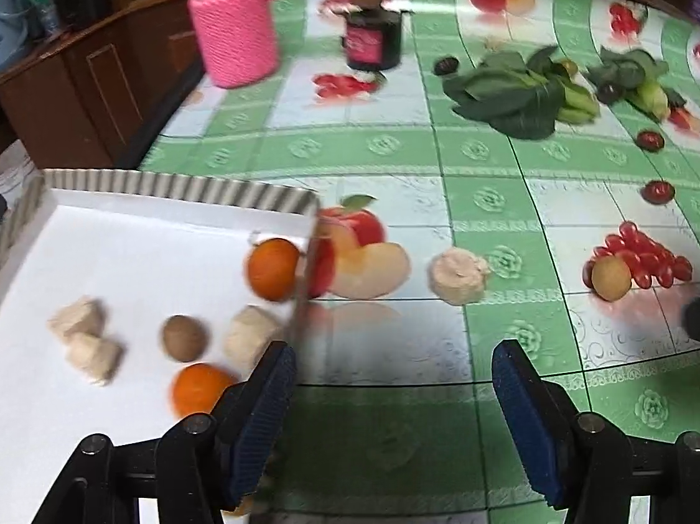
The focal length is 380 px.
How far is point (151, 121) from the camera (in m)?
0.297
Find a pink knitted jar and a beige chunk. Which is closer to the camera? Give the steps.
Pink knitted jar: pixel (233, 20), depth ≈ 27.9 cm
Beige chunk: pixel (459, 272), depth ≈ 18.7 cm
Comparison: 18.7 < 27.9
Closer: beige chunk
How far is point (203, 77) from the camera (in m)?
0.358
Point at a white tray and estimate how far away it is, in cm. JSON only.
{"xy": [120, 188], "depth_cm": 19.3}
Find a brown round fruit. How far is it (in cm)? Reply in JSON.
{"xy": [183, 337], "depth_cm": 15.3}
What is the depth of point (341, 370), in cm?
17.1
